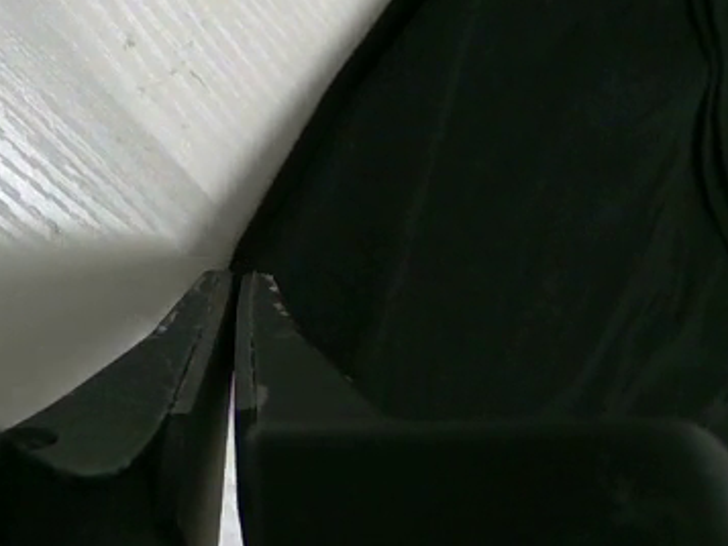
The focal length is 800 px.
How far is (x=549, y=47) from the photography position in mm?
240

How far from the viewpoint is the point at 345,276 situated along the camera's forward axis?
0.578ft

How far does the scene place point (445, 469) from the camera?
3.4cm

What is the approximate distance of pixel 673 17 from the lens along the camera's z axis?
30.9 centimetres

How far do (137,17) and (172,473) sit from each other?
9.2cm

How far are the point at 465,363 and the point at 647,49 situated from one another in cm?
14.4

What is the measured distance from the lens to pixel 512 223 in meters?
0.239

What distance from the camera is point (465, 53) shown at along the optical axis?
20.0cm

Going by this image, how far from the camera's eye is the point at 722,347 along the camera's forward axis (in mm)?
413

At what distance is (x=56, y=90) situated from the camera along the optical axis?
0.402 feet

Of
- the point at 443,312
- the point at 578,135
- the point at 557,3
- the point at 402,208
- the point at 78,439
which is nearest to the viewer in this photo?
the point at 78,439

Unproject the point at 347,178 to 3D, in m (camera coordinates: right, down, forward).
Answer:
(-0.004, -0.021, 0.173)

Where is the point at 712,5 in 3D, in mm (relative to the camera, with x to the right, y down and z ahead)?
(135, -105, 320)

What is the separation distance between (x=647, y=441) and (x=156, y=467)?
0.036m

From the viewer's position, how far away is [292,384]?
9.0 cm

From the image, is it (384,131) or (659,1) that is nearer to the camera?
(384,131)

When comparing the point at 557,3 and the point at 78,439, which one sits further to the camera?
the point at 557,3

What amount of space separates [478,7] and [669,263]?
187 millimetres

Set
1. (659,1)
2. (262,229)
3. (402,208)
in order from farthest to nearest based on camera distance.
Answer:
(659,1)
(402,208)
(262,229)

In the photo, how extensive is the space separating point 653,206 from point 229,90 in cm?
21.6

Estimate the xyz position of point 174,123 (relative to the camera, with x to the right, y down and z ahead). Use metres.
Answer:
(-0.035, -0.028, 0.143)

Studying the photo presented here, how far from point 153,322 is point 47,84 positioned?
0.050 meters

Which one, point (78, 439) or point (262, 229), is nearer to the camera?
point (78, 439)
